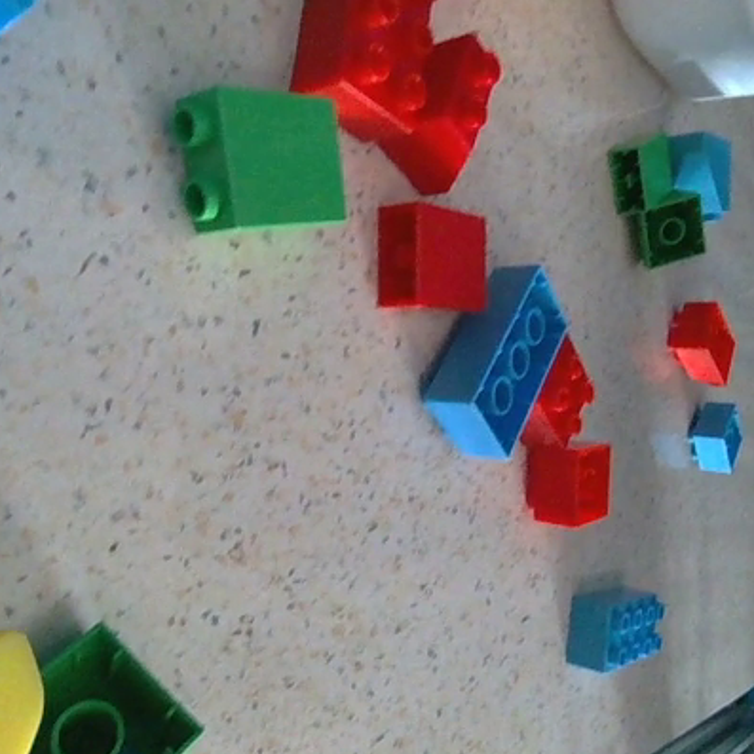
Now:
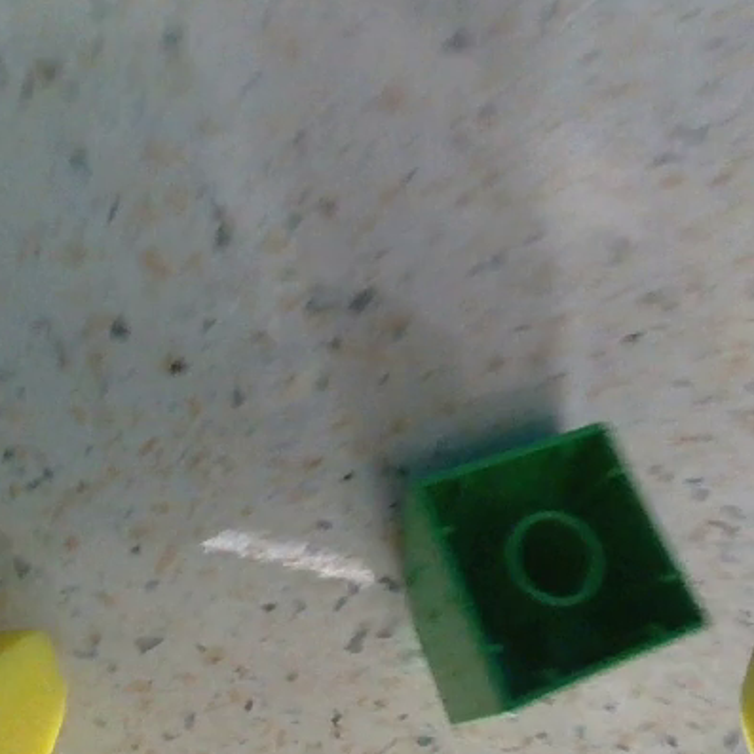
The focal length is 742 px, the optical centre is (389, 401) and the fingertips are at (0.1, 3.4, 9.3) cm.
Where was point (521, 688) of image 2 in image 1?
out of view
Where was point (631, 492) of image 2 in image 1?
[135, 662]
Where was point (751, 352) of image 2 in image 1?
[210, 515]
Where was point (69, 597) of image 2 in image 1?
out of view
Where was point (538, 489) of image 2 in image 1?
[70, 690]
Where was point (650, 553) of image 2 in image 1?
[156, 700]
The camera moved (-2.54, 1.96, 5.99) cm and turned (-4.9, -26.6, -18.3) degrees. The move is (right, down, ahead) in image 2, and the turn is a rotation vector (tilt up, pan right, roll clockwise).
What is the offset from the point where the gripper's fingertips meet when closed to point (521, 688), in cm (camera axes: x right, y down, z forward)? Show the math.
In image 1: out of view, so can't triangulate
Depth by eye ≈ 9.4 cm
Right of the camera = (x - centre x) * depth / focal length = (521 - 389) * 9.4 / 742 = 1.7 cm
Down from the camera = (y - centre y) * depth / focal length = (688 - 401) * 9.4 / 742 = 3.6 cm
From the fingertips = (right, down, depth) - fingertips = (1.7, 3.6, 9.4) - (0.1, 3.4, 9.3) = (1.6, 0.2, 0.1) cm
Between the fingers? yes
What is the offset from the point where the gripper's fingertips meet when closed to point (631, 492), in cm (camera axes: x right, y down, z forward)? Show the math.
In image 1: (135, 662)
Lens distortion: small
Corrected for the turn = (135, 662) rotated by (4.9, 26.6, 18.3) degrees = (432, 547)
Shift in x = 432 - 631 = -199 px
Pixels from centre = 432 - 389 = 43 px
Depth = (focal length * move right - pixels from centre * move ahead) / shift = (742 * (-2.54) - 43 * 5.99) / (-199) = (-1884.68 - 257.57) / (-199) = -2142.25 / (-199) = 10.8 cm
Right of the camera = (x - centre x) * depth / focal length = (631 - 389) * 10.8 / 742 = 3.5 cm
Down from the camera = (y - centre y) * depth / focal length = (492 - 401) * 10.8 / 742 = 1.3 cm
From the fingertips = (right, down, depth) - fingertips = (3.5, 1.3, 10.8) - (0.1, 3.4, 9.3) = (3.4, -2.1, 1.5) cm
Between the fingers? no
